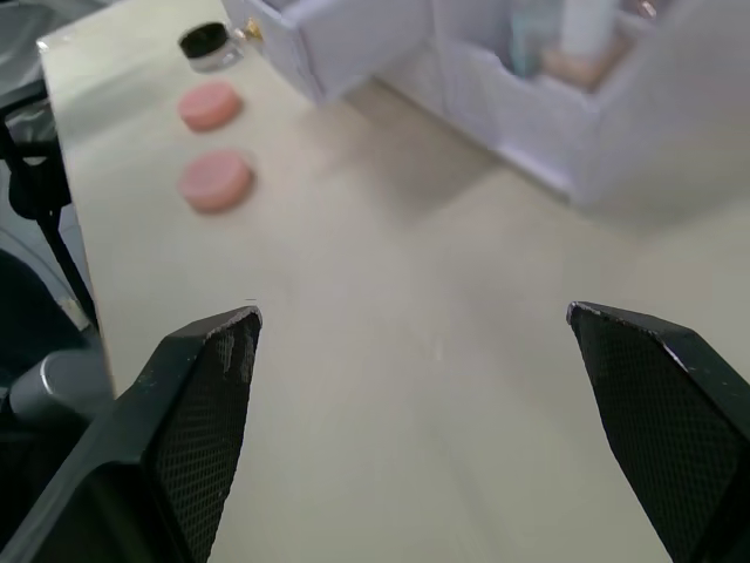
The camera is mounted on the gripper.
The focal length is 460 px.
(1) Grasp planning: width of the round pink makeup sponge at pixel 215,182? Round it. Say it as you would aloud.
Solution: Five centimetres.
